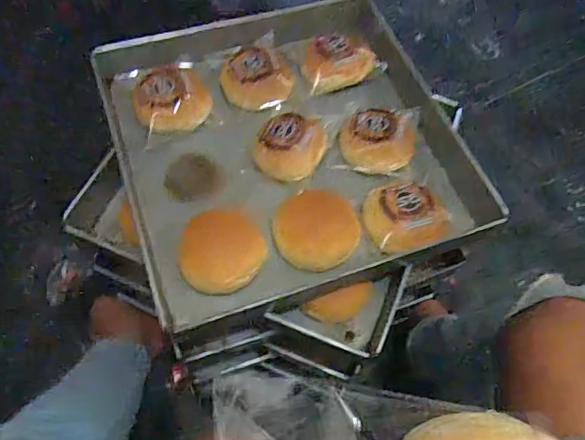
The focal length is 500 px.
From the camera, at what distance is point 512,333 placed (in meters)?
0.485

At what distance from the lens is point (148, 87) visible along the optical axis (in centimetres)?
65.5

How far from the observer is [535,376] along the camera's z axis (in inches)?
18.23

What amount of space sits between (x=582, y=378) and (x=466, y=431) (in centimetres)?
26.3

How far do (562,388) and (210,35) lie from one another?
1.977 ft

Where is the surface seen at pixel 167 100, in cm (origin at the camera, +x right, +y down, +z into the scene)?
(-16.3, -15.5, 65.4)

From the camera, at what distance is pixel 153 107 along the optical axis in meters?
0.648

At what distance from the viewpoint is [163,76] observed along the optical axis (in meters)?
0.665

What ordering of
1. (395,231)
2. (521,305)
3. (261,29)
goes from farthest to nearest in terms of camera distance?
(261,29), (395,231), (521,305)

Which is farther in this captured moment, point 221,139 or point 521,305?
point 221,139

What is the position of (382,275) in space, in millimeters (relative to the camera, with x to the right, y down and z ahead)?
(112, 68, 623)

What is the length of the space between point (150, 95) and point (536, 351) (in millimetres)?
532

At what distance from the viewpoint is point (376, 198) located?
598mm

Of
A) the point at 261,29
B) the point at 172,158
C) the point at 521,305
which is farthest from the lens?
the point at 261,29

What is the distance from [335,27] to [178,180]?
31.4 centimetres

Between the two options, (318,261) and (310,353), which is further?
(310,353)

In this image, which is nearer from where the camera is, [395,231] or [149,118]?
[395,231]

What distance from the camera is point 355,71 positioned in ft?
2.376

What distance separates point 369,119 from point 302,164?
4.29 inches

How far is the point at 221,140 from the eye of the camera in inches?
26.44

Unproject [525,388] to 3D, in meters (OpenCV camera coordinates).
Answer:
(0.217, 0.156, 0.466)

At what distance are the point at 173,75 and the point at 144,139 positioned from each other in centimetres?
9.3

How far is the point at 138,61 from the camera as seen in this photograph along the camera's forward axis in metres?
0.671
